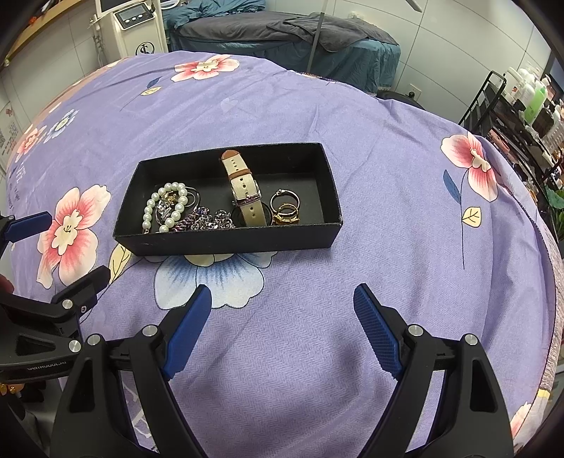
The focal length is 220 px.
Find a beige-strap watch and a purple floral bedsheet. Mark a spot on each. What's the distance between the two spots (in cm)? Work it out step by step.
Beige-strap watch: pixel (245, 190), depth ≈ 15.3 cm
Purple floral bedsheet: pixel (443, 231), depth ≈ 19.1 cm
Offset across the image ≈ 20.7 cm
Depth offset = 19.1 − 15.3 = 3.8 cm
Distance = √(offset across the image² + depth offset²) = √(20.7² + 3.8²) = 21.0 cm
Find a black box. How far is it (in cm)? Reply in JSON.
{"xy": [298, 167], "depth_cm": 22.5}
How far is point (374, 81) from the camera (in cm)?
71.1
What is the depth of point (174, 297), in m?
0.164
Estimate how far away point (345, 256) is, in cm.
18.4
